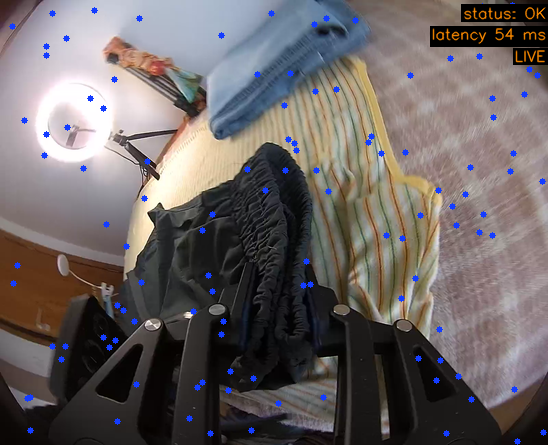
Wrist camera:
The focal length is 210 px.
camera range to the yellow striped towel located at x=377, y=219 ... 13 cm
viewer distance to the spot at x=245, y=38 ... 36 cm
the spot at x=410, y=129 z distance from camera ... 13 cm
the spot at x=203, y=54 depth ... 38 cm
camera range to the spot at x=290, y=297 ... 9 cm
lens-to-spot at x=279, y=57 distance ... 20 cm
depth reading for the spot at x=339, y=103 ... 18 cm
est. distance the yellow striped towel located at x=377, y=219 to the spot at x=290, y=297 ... 8 cm
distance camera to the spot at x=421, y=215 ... 11 cm
